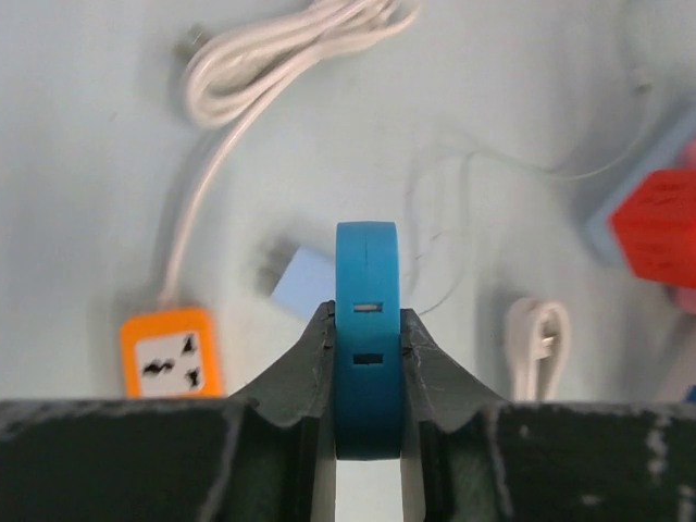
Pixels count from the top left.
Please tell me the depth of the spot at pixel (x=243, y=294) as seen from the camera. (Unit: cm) ~31.4 centimeters
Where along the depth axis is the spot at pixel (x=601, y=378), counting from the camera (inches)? ~13.6 inches
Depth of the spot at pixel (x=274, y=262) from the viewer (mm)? ~319 millimeters
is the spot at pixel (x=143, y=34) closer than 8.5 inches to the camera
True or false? false
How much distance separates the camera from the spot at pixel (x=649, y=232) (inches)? ~11.5 inches
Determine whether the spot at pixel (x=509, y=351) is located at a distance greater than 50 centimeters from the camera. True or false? false
